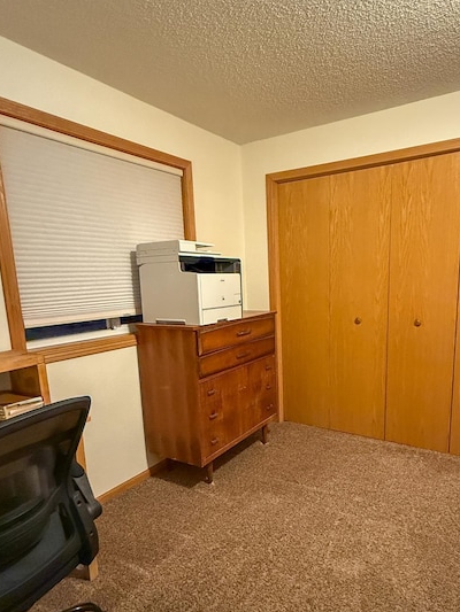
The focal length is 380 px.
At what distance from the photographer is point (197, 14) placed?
5.83 ft

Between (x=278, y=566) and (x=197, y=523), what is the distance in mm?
544

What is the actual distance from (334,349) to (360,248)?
0.79m

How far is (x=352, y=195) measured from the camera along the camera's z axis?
9.32 feet

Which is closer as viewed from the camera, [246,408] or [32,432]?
[32,432]

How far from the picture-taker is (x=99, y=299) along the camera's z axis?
2.39m

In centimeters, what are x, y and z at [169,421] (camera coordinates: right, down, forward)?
(-37, 75, 240)

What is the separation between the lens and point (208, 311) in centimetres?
230

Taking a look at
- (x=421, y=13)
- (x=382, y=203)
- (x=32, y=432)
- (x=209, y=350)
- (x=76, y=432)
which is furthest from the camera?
(x=382, y=203)

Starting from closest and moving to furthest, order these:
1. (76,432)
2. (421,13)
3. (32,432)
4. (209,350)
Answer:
(32,432) < (76,432) < (421,13) < (209,350)

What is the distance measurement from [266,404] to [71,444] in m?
1.77

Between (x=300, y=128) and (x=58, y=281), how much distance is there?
2052 millimetres

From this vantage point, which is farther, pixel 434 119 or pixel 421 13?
pixel 434 119

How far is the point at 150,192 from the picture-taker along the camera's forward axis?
267 cm

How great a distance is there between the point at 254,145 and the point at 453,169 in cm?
153

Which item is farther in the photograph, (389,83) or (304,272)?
(304,272)

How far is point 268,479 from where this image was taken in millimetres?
2366

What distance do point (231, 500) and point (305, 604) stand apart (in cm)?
83

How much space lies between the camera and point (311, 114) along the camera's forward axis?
2.77 metres

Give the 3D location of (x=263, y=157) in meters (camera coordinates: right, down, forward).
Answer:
(0.29, -1.15, 3.25)

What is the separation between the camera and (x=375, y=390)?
2.80 meters

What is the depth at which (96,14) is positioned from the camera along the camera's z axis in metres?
1.79

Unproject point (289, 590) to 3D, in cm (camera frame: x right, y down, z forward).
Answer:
(25, 120, 146)
